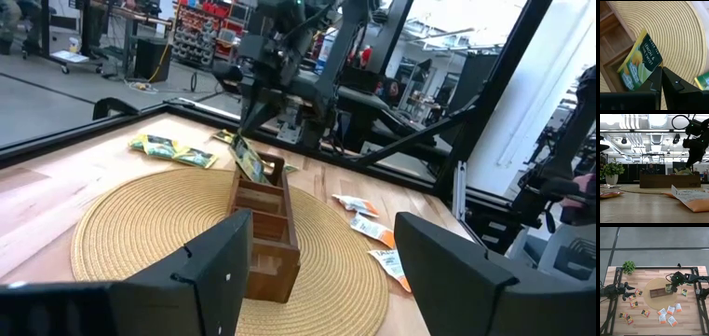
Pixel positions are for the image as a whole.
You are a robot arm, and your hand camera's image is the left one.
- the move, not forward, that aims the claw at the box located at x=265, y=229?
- The sideways and vertical offset from the gripper's axis to the box located at x=265, y=229 is 49 mm left and 118 mm down.
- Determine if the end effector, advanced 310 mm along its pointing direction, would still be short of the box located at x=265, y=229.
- No.
